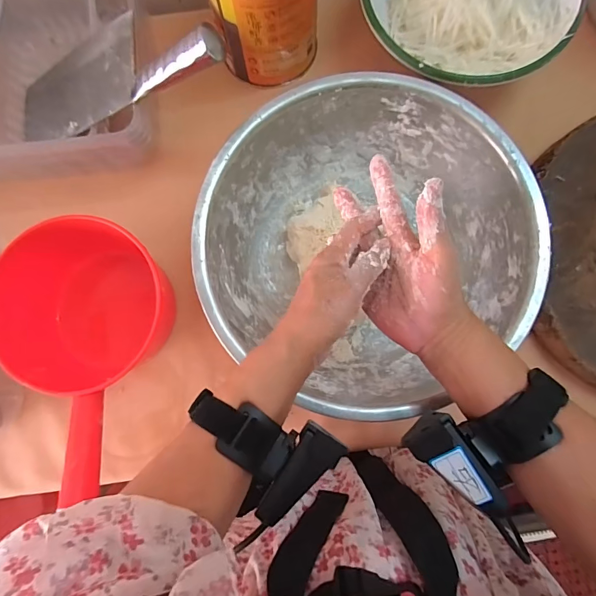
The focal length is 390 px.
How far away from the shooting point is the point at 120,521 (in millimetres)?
209

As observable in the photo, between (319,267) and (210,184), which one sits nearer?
(319,267)

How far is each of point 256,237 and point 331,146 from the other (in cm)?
14.4

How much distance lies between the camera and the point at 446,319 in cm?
27.6

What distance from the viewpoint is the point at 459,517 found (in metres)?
0.334

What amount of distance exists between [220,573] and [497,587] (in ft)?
0.683

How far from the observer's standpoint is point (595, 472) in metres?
0.230

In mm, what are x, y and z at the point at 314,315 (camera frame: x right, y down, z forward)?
(12, 12, 278)

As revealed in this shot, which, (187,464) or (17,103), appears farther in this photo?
(17,103)

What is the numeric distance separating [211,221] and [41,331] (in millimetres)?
248

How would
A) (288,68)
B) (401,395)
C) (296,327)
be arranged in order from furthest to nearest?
(288,68), (401,395), (296,327)

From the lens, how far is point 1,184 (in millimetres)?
498

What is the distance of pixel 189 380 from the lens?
0.467 metres

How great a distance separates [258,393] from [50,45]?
559mm

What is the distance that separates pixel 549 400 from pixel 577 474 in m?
0.044

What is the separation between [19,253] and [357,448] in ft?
1.408

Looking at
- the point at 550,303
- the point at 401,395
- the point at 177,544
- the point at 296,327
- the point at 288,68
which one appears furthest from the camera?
the point at 288,68

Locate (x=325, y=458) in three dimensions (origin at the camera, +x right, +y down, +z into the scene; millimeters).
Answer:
(20, 116, 281)

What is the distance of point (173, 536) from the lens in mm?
218

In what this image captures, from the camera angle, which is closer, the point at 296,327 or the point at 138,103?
the point at 296,327

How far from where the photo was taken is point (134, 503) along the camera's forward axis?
211 mm

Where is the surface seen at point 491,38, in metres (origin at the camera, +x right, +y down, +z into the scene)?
(0.213, -0.286, 0.423)

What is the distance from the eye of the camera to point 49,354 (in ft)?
1.424
